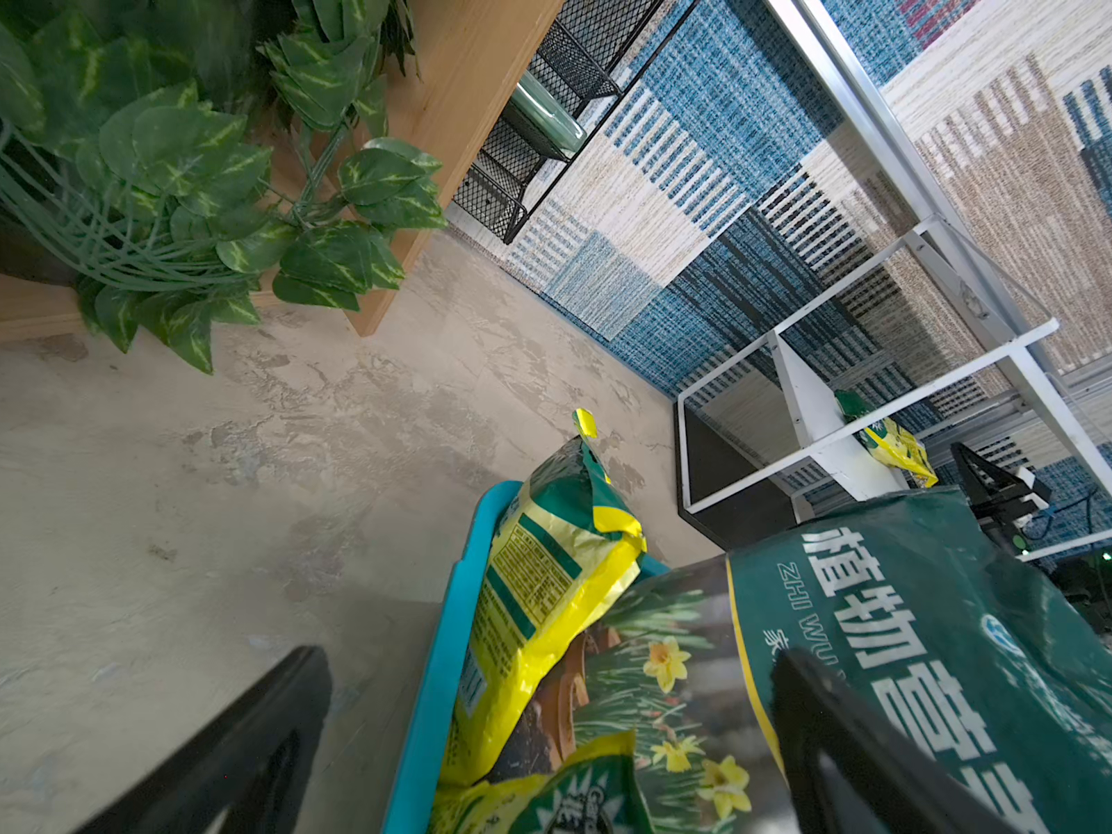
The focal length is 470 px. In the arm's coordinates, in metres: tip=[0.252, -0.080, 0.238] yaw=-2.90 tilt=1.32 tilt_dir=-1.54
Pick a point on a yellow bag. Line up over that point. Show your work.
Yellow bag: pixel (566, 548)
Where the gripper would land: (257, 796)
Error right in the picture ≈ 0.063 m
Error up in the picture ≈ 0.077 m
Picture right, in the arm's axes = (cos(yaw), sin(yaw)) = (cos(-2.90), sin(-2.90)) = (-0.971, -0.239)
Picture up, in the arm's axes = (-sin(yaw), cos(yaw)) = (0.239, -0.971)
Move = error right × picture right + error up × picture up = 0.063 × (-0.971, -0.239) + 0.077 × (0.239, -0.971) = (-0.043, -0.090) m
Target = tip + move = (0.252, -0.080) + (-0.043, -0.090) = (0.209, -0.170) m
Distance to move = √((-0.043)² + (-0.090)²) = 0.100 m
Already lined up (within 0.02 m)? 0.100 ≥ 0.02, so no
